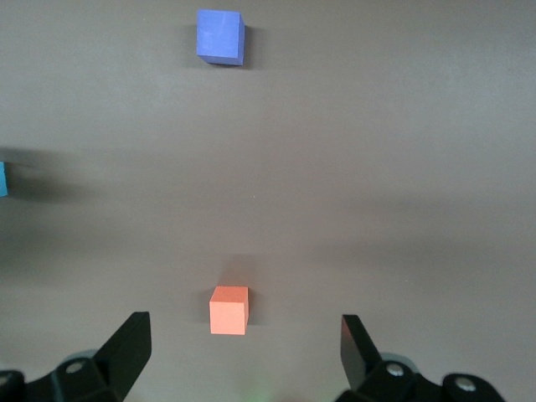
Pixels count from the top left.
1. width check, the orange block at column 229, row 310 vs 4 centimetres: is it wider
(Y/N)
Y
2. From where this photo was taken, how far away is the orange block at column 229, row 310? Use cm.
~56.6 centimetres
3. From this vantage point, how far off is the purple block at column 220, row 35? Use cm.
~45.6 centimetres
